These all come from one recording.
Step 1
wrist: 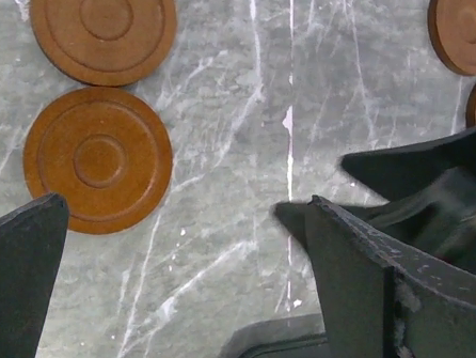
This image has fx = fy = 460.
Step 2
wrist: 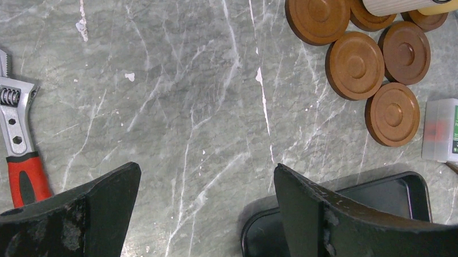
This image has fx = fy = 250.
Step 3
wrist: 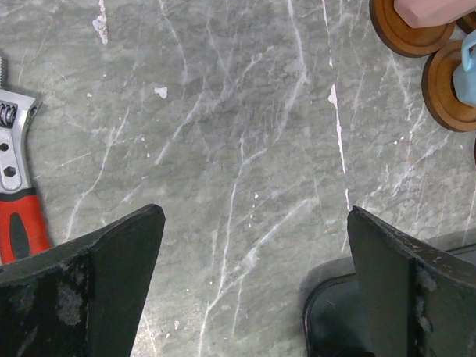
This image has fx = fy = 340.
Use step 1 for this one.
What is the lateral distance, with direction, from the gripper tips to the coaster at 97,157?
left 74 millimeters

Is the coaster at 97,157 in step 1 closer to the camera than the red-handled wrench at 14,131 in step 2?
no

